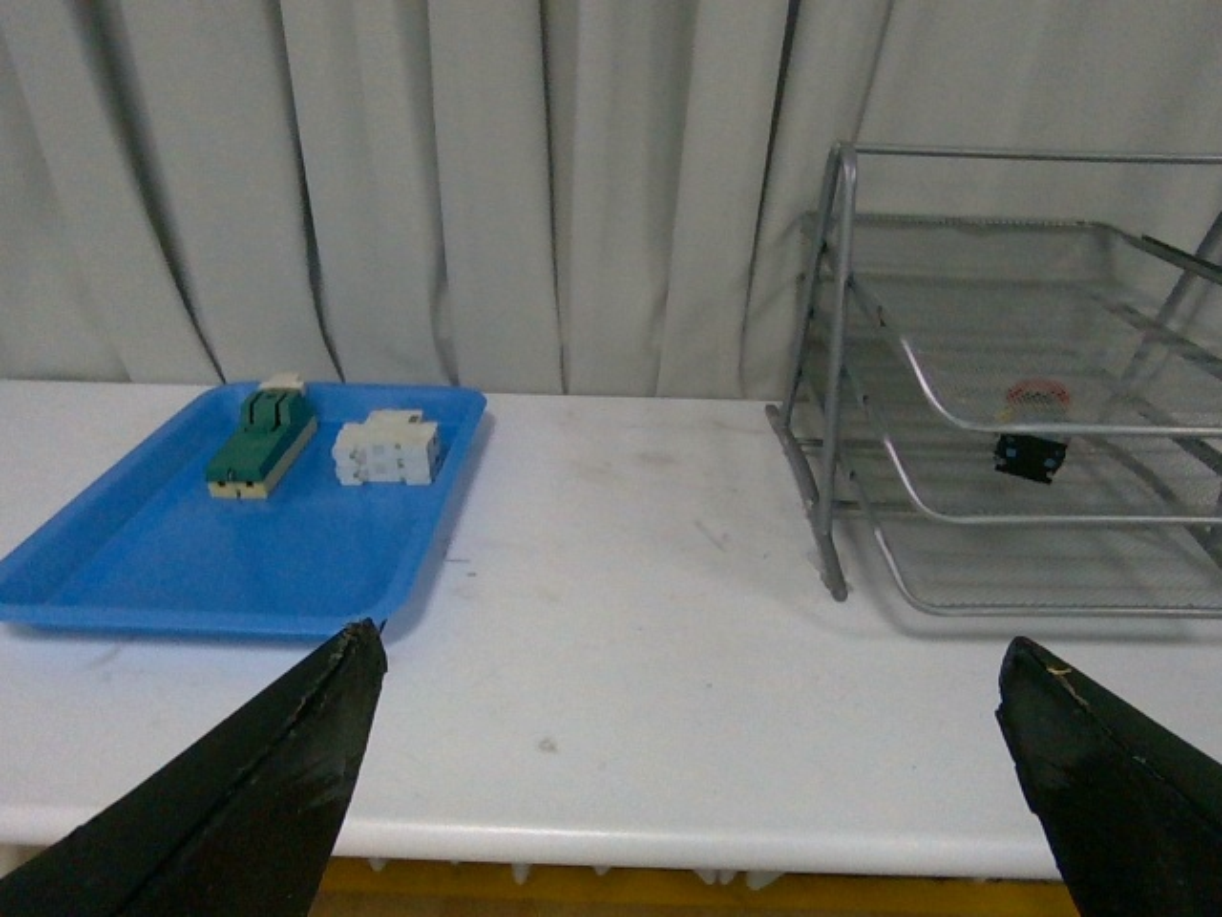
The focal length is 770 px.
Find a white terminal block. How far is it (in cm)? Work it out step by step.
Pixel: (392, 447)
Edge pixels: (333, 447), (438, 447)
Apparent size = 438 - 333 = 105 px
Physical size ~ 8.4 cm
Distance = focal length * physical size / apparent size = 770 * 8.4 / 105 = 61.6 cm
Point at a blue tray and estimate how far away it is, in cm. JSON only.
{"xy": [146, 554], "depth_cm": 52.9}
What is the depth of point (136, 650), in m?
0.451
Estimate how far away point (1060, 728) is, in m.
0.086
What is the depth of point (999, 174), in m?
0.622
